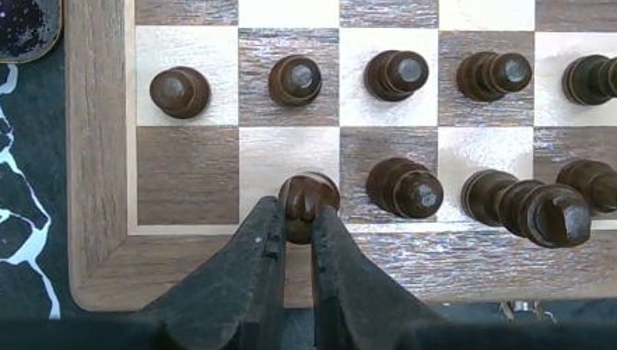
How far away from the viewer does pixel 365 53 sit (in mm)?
182

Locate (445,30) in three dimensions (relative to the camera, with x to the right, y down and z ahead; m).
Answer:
(0.042, -0.044, 0.183)

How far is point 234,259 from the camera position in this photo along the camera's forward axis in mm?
104

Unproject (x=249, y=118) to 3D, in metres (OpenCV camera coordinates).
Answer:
(-0.018, -0.017, 0.182)

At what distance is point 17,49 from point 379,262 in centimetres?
12.8

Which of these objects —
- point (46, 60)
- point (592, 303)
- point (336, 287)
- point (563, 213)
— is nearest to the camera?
point (336, 287)

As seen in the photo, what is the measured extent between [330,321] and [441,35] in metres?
0.126

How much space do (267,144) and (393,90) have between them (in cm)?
4.2

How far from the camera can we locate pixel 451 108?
0.609ft

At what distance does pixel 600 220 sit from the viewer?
192 millimetres

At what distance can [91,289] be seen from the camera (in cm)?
18.4

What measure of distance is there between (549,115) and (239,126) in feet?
0.315

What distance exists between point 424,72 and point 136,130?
86 millimetres

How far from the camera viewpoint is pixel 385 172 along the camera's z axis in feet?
0.582

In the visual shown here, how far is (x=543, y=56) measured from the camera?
186 millimetres

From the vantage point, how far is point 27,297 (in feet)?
0.682

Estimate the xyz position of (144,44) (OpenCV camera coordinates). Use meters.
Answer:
(-0.049, -0.039, 0.178)

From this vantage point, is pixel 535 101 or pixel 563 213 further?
pixel 535 101

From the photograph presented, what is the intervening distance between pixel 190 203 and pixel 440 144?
7.8 centimetres

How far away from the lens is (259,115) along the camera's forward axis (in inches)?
7.16

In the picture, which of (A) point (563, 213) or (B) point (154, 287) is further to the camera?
(B) point (154, 287)

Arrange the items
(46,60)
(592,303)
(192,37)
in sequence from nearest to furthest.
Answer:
(192,37) < (46,60) < (592,303)
